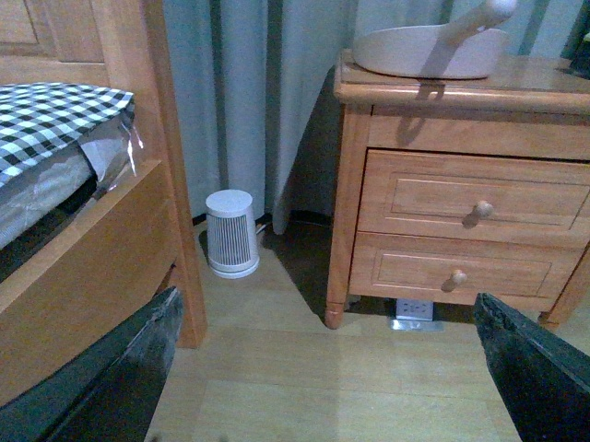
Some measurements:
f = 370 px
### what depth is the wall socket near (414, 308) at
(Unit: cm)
Looks like 80 centimetres.

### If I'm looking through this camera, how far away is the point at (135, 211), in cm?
Looks like 43 centimetres.

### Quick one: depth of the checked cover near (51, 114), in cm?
About 35 centimetres from the camera.

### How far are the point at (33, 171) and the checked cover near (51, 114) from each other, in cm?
About 7 centimetres, straight-line.

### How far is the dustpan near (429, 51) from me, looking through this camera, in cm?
Somewhere near 50 centimetres.

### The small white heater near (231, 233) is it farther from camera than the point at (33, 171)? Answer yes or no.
yes

